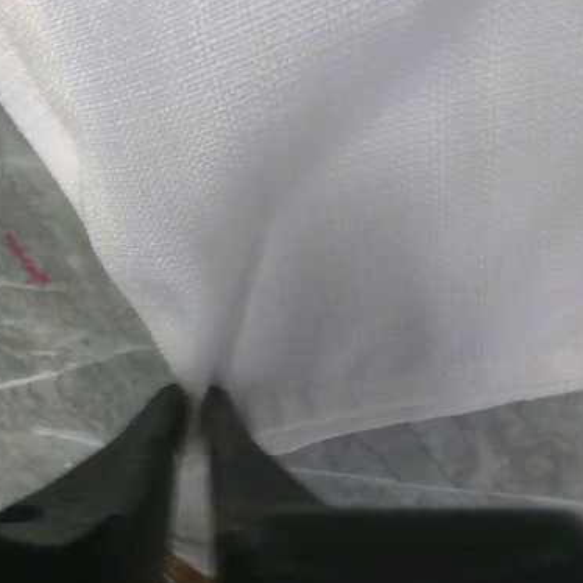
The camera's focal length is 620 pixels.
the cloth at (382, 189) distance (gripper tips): 6.7 centimetres
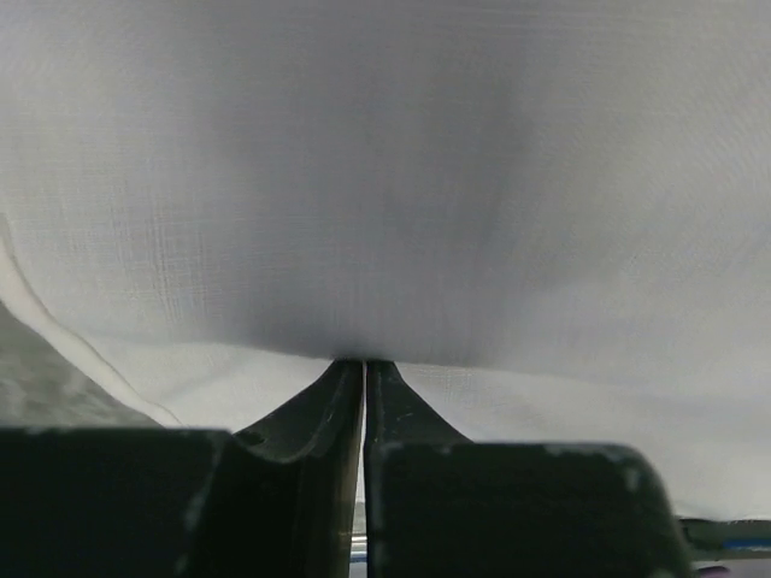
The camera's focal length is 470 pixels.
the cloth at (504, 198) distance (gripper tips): 6.9 centimetres
